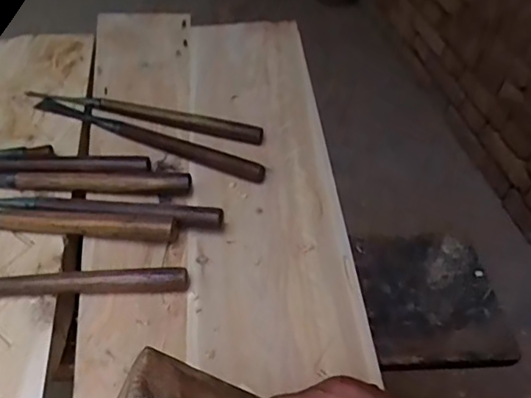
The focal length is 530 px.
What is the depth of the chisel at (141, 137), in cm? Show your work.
Edge pixels: (41, 102), (265, 176)
True size ≈ 23.1 cm
Size in pixels = √((265 − 41)² + (176 − 102)²) = 236 px
Distance from the camera = focal length × true size ÷ size in pixels = 530 × 23.1 ÷ 236 = 51.9 cm
